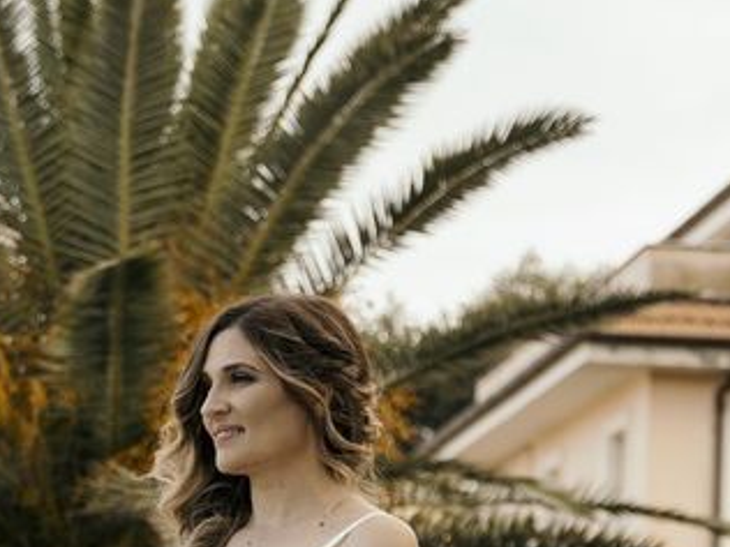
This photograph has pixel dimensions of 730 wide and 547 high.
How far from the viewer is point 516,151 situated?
1702 cm

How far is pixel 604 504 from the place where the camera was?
1744cm

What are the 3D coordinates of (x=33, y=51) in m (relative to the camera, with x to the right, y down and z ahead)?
(-1.81, -1.21, 18.13)

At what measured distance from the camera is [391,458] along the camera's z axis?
16.7 m

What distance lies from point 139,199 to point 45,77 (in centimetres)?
150

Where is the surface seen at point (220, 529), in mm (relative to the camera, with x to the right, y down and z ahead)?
(-213, 379, 4917)

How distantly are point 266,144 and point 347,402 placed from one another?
42.0ft

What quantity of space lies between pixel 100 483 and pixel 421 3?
337 centimetres

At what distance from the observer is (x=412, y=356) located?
17773 mm

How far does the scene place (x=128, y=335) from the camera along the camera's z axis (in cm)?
1587

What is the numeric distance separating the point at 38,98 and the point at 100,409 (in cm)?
213

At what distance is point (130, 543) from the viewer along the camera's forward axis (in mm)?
17116

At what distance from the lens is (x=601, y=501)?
57.7ft

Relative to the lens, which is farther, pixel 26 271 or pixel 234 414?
pixel 26 271

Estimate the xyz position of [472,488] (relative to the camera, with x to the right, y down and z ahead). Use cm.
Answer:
(62, 123, 1908)

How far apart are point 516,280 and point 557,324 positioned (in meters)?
42.1

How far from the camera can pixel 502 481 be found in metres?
17.3

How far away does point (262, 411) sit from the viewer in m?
4.72

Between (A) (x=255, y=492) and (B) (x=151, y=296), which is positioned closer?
(A) (x=255, y=492)

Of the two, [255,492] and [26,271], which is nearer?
[255,492]

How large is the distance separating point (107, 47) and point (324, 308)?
40.6ft
